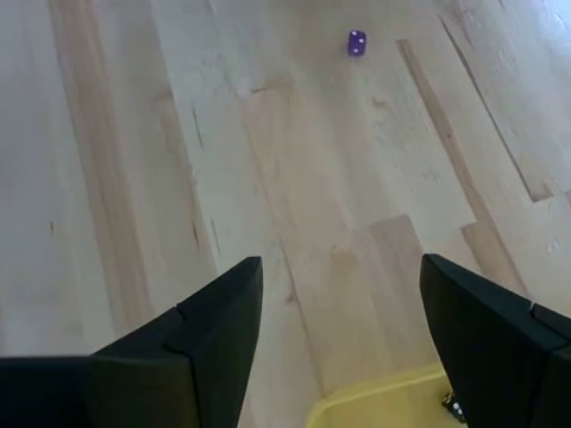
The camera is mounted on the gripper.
does the yellow bin seen at (394, 402) fall within 330 millimetres of gripper tips
[1] Yes [2] No
[1]
